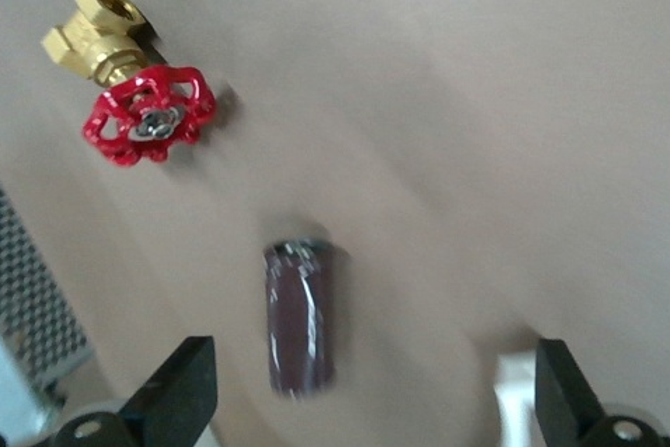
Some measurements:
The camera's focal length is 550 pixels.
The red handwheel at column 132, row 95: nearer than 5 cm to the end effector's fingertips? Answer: no
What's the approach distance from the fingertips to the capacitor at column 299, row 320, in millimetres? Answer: Only counting the approach direction, the capacitor at column 299, row 320 is forward of the fingertip plane by 62 mm.
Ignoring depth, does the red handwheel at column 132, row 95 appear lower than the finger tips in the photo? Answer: No.
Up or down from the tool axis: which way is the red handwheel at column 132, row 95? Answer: For pointing at the red handwheel at column 132, row 95, the required vertical shift in the gripper's frame is up.
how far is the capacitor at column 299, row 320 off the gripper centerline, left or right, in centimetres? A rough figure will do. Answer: I need to move sideways to line up with the capacitor at column 299, row 320, and the move is 4 cm left.
